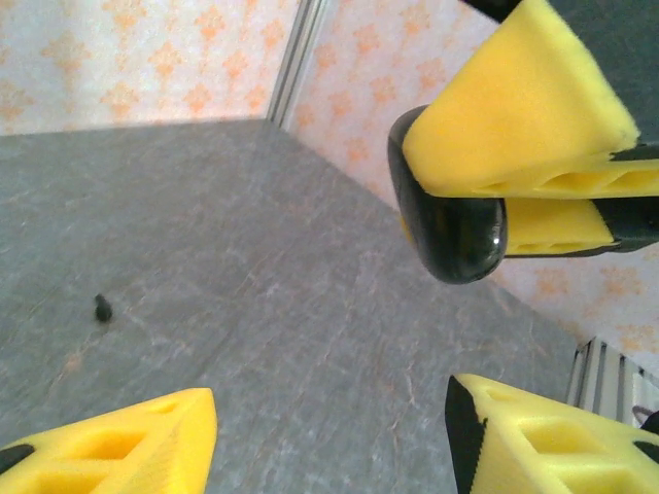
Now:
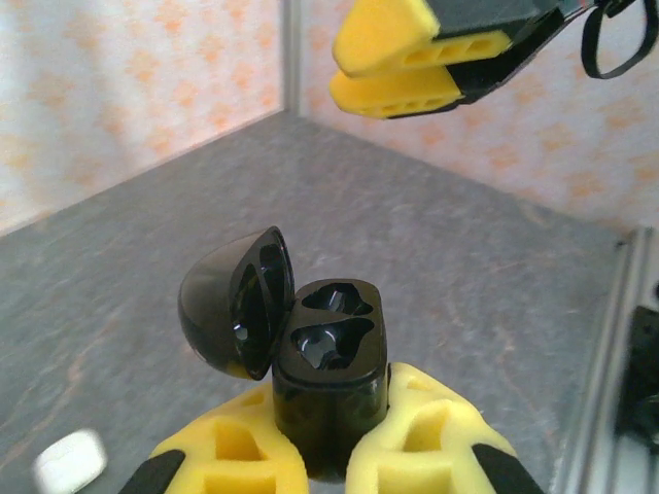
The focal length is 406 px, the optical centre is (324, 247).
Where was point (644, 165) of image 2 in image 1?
[615, 279]
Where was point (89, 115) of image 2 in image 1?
[38, 38]
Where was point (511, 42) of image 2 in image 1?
moved
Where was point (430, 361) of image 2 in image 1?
[378, 447]
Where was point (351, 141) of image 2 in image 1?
[332, 171]
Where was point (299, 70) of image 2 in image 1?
[296, 83]
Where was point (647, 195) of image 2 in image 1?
[610, 309]
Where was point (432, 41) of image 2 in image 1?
moved
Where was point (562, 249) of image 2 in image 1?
[526, 344]
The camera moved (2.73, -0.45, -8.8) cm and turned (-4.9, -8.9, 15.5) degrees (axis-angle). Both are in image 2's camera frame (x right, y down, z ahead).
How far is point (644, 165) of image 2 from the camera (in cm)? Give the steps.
Match in image 1: (615, 279)
Lens distortion: small
Without the rotation = (615, 279) rotated by (4.9, 8.9, -15.5) degrees = (717, 147)
Shift in x = 717 - 644 = 73 px
Pixels from centre = 717 - 324 = 393 px
Depth = (focal length * move right - pixels from centre * move ahead) / shift = (406 * 2.73 - 393 * (-8.8)) / 73 = (1108.38 - (-3458.4)) / 73 = 4566.78 / 73 = 62.6 cm
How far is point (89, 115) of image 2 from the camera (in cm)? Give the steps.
Match in image 1: (38, 38)
Lens distortion: small
Without the rotation = (38, 38) rotated by (4.9, 8.9, -15.5) degrees = (69, 89)
Shift in y = 89 - 115 = -26 px
Pixels from centre = 89 - 247 = -158 px
Depth = (focal length * move down - pixels from centre * move ahead) / shift = (406 * (-0.45) - (-158) * (-8.8)) / (-26) = (-182.7 - 1390.4) / (-26) = -1573.1 / (-26) = 60.5 cm
